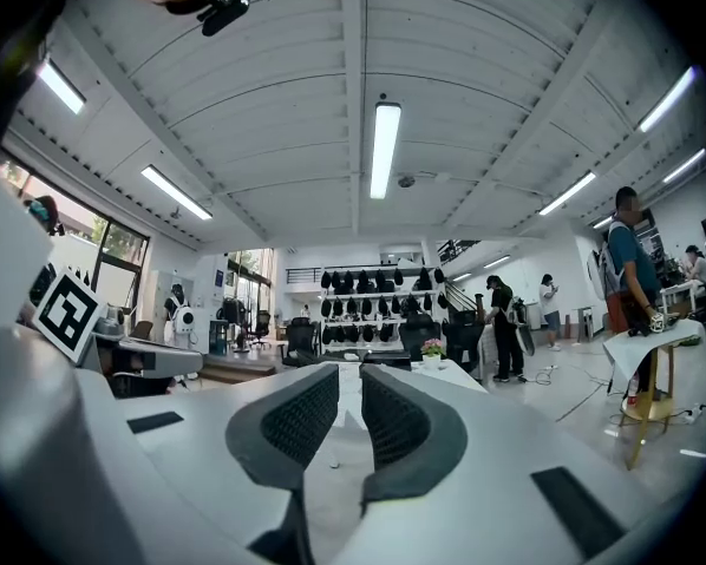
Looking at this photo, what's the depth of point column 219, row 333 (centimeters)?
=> It's roughly 417.4cm from the lens.
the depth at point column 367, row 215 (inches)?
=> Roughly 124.8in from the viewpoint.
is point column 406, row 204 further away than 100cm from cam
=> Yes.
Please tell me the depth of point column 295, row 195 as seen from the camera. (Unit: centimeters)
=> Looks like 248.8cm.
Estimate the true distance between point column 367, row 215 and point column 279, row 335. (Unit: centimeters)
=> Estimated: 470.2cm.
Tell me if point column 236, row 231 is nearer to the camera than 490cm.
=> Yes.
